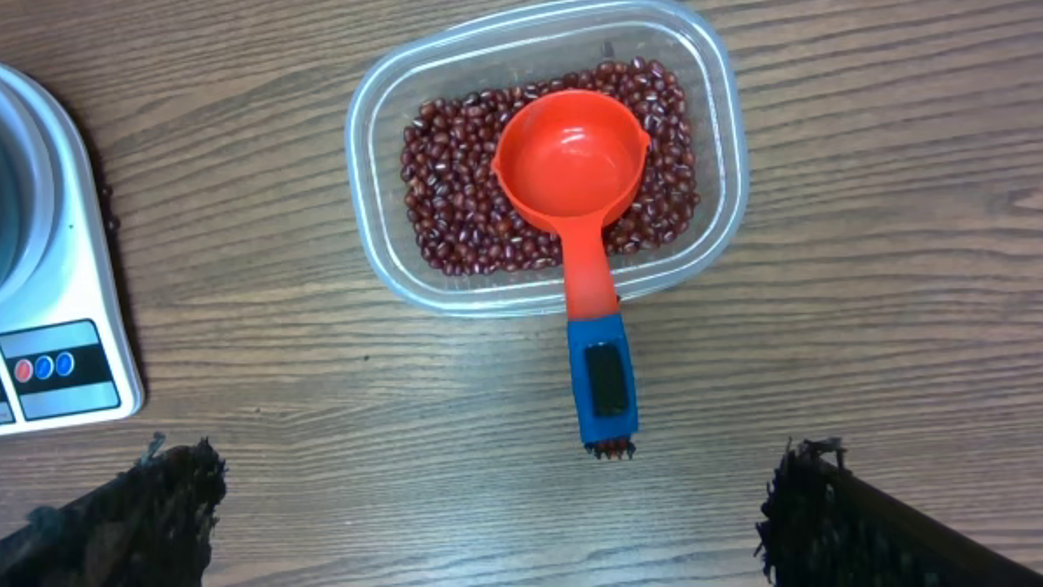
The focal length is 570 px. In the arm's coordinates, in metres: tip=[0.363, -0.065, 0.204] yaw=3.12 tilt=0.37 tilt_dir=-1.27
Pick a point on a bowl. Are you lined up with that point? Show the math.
Bowl: at (530, 44)
Spot straight below the gripper: (551, 305)
Gap right in the picture ≈ -0.008 m
Gap up in the picture ≈ 0.117 m
Picture right, in the arm's axes = (cos(yaw), sin(yaw)) = (cos(3.12), sin(3.12)) = (-1.000, 0.022)
Picture up, in the arm's axes = (-sin(yaw), cos(yaw)) = (-0.022, -1.000)
Move = gap right · picture right + gap up · picture up = -0.008 · (-1.000, 0.022) + 0.117 · (-0.022, -1.000) = (0.005, -0.117) m
Target = tip + move = (0.363, -0.065) + (0.005, -0.117) = (0.368, -0.182) m
Length of the move = √(0.005² + (-0.117)²) = 0.117 m
Lined up (within 0.02 m)? 0.117 ≥ 0.02, so no
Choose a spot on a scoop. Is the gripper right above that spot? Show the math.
Scoop: at (572, 147)
Spot straight below the gripper: (551, 305)
Gap right in the picture ≈ 0.010 m
Gap up in the picture ≈ 0.079 m
Picture right, in the arm's axes = (cos(yaw), sin(yaw)) = (cos(3.12), sin(3.12)) = (-1.000, 0.022)
Picture up, in the arm's axes = (-sin(yaw), cos(yaw)) = (-0.022, -1.000)
Move = gap right · picture right + gap up · picture up = 0.010 · (-1.000, 0.022) + 0.079 · (-0.022, -1.000) = (-0.012, -0.079) m
Target = tip + move = (0.363, -0.065) + (-0.012, -0.079) = (0.351, -0.144) m
Length of the move = √((-0.012)² + (-0.079)²) = 0.080 m
Lined up (within 0.02 m)? 0.080 ≥ 0.02, so no
